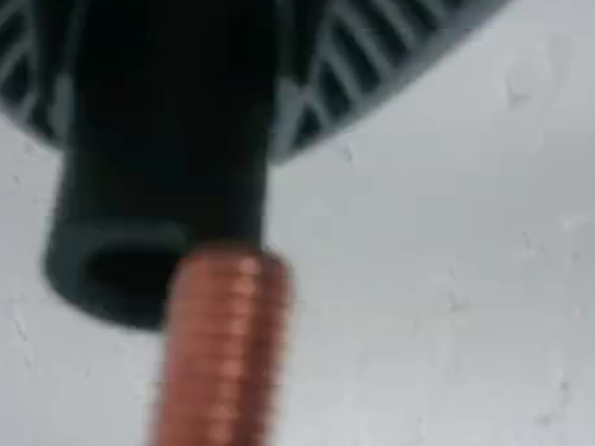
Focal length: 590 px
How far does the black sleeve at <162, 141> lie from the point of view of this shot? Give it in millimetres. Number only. 56
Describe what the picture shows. A blurry close-up shows a black hollow tube next to a copper-coloured ribbed rod, with part of a grey slatted round object behind them and a scuffed white surface in the background.
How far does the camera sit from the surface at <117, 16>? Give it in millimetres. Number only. 61
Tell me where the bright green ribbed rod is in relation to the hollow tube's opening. The ribbed rod is copper-coloured, not bright green, and it is to the lower right of the tube's opening.
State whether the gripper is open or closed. Can't tell from this view
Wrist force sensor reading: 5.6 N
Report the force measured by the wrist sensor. The wrist sensor measures a force of 5.6 N.
